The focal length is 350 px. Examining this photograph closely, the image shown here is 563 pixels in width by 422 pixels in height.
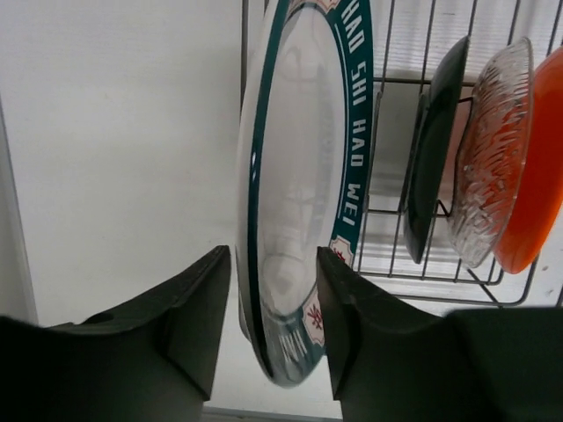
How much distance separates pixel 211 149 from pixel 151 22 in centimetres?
11.7

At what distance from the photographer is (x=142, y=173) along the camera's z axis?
32.8 centimetres

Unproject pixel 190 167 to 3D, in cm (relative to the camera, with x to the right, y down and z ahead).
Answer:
(-8.8, -4.6, 32.4)

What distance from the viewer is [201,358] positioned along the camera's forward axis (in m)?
0.096

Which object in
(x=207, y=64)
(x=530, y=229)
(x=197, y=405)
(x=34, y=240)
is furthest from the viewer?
(x=34, y=240)

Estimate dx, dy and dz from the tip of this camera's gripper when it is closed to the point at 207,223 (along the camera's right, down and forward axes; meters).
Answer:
(-0.070, -0.009, 0.189)

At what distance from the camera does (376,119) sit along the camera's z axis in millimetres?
299

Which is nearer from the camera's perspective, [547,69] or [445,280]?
[547,69]

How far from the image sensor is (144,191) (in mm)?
333

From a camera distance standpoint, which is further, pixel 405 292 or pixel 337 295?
pixel 405 292

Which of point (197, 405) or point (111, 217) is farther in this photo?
point (111, 217)

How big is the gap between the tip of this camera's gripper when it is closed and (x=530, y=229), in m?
0.146

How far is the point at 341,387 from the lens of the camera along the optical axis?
9.8cm

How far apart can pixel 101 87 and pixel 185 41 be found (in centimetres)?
8.8

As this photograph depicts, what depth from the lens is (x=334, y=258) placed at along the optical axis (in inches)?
4.91

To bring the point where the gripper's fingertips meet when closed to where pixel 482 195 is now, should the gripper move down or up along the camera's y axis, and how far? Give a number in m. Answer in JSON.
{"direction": "up", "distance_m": 0.028}

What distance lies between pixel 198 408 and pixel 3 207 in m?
0.373

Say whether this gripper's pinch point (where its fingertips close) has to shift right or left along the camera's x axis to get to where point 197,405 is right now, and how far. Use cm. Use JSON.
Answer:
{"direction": "left", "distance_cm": 1.7}

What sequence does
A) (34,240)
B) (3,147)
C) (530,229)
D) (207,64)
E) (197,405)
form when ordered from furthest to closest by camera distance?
(34,240), (3,147), (207,64), (530,229), (197,405)

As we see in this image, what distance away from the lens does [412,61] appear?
28.6 centimetres

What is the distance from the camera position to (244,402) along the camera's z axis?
1.308ft

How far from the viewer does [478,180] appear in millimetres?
196

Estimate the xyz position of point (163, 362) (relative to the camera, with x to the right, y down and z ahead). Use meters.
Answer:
(-0.023, 0.028, 0.065)

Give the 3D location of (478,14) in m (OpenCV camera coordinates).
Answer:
(0.156, -0.162, 0.274)

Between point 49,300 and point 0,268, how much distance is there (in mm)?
62

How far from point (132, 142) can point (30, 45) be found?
11.8 centimetres

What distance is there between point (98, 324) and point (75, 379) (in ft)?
0.082
